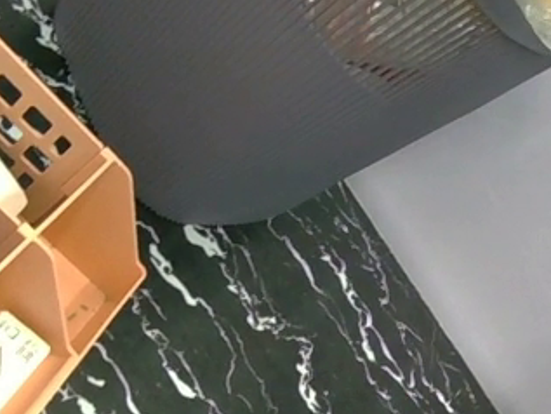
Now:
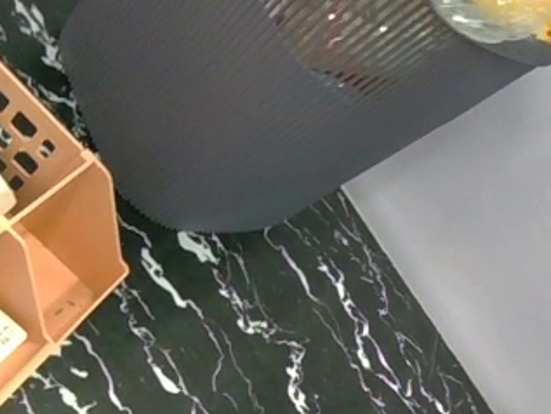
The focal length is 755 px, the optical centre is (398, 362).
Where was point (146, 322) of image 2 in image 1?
[159, 323]
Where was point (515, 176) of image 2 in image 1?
[517, 163]
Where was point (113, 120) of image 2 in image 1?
[118, 108]
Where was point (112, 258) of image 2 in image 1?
[130, 261]
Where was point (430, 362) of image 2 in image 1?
[429, 351]
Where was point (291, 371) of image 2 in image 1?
[301, 368]
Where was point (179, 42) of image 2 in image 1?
[197, 29]
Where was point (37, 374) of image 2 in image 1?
[59, 388]
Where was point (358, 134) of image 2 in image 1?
[382, 128]
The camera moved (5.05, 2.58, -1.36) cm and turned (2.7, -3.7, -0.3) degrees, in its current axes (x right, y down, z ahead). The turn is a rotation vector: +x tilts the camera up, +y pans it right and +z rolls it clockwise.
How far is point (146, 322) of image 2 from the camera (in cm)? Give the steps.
Match in image 1: (159, 323)
Lens distortion: small
With the camera's turn undone = (159, 323) rotated by (-2.7, 3.7, 0.3) degrees = (212, 358)
Parallax in x = 212 - 146 = 66 px
Pixels from centre = 212 - 398 = -186 px
Depth = (focal length * move right - pixels from centre * move ahead) / parallax = (755 * 5.05 - (-186) * (-1.36)) / 66 = (3812.75 - 252.96) / 66 = 3559.79 / 66 = 53.9 cm
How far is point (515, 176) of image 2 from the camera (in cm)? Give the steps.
Match in image 1: (517, 163)
Lens distortion: small
With the camera's turn undone = (517, 163) rotated by (-2.7, 3.7, 0.3) degrees = (567, 199)
Parallax in x = 567 - 515 = 52 px
Pixels from centre = 567 - 398 = 169 px
Depth = (focal length * move right - pixels from centre * move ahead) / parallax = (755 * 5.05 - 169 * (-1.36)) / 52 = (3812.75 - (-229.84)) / 52 = 4042.59 / 52 = 77.7 cm
